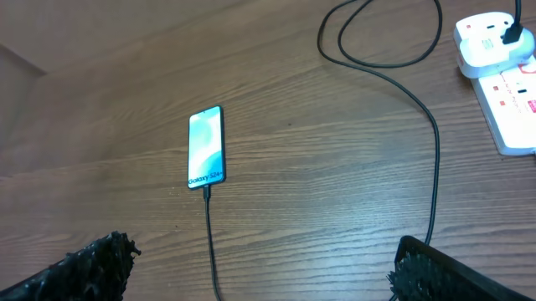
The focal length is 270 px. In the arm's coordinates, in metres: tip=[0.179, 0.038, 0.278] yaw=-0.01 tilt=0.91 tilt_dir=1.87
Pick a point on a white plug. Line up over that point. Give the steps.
White plug: pixel (488, 57)
Where the gripper would land: (349, 266)
Error right in the picture ~ 0.193 m
Error up in the picture ~ 0.230 m
Picture right, in the arm's axes = (cos(yaw), sin(yaw)) = (cos(-0.01), sin(-0.01)) = (1.000, -0.010)
Picture up, in the arm's axes = (-sin(yaw), cos(yaw)) = (0.010, 1.000)
Move = error right * picture right + error up * picture up = 0.193 * (1.000, -0.010) + 0.230 * (0.010, 1.000) = (0.195, 0.228) m
Goal = tip + move = (0.179, 0.038) + (0.195, 0.228) = (0.374, 0.266) m
Length of the move = sqrt(0.195**2 + 0.228**2) = 0.300 m
Already lined up (within 0.02 m)? 0.300 >= 0.02, so no
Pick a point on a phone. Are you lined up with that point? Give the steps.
Phone: pixel (205, 133)
Where the gripper would land: (349, 266)
Error right in the picture ~ -0.238 m
Error up in the picture ~ 0.232 m
Picture right, in the arm's axes = (cos(yaw), sin(yaw)) = (cos(-0.01), sin(-0.01)) = (1.000, -0.010)
Picture up, in the arm's axes = (-sin(yaw), cos(yaw)) = (0.010, 1.000)
Move = error right * picture right + error up * picture up = -0.238 * (1.000, -0.010) + 0.232 * (0.010, 1.000) = (-0.236, 0.234) m
Goal = tip + move = (0.179, 0.038) + (-0.236, 0.234) = (-0.057, 0.272) m
Length of the move = sqrt((-0.236)**2 + 0.234**2) = 0.332 m
Lined up (within 0.02 m)? 0.332 >= 0.02, so no
